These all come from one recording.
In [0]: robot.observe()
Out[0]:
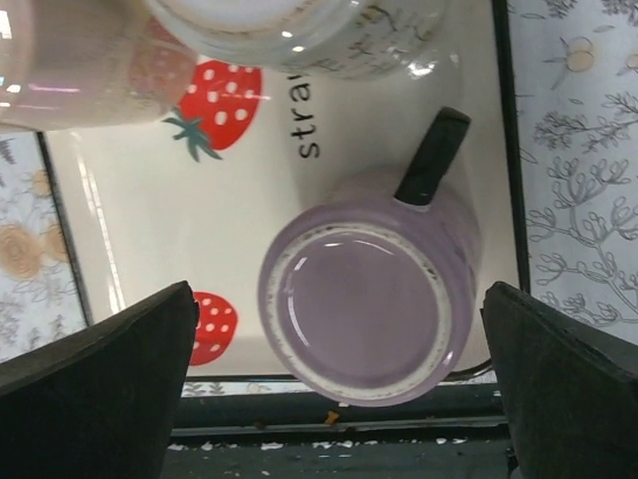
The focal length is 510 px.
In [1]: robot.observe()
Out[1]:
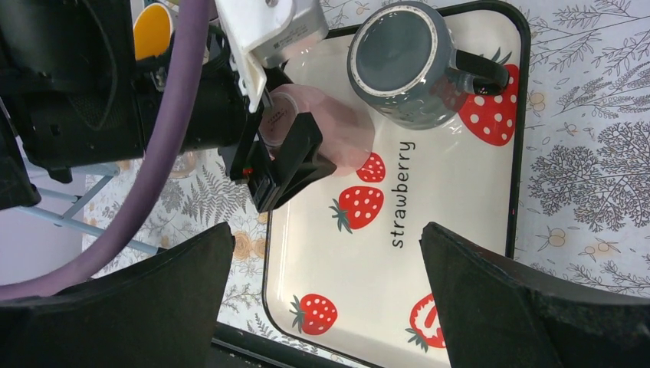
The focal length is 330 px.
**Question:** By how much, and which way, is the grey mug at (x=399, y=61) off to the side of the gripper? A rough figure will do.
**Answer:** 55 millimeters to the right

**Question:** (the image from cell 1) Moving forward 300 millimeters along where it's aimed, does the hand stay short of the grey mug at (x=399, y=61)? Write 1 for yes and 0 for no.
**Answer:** 0

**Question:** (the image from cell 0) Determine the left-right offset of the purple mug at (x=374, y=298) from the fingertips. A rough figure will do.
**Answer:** 13 millimeters to the right

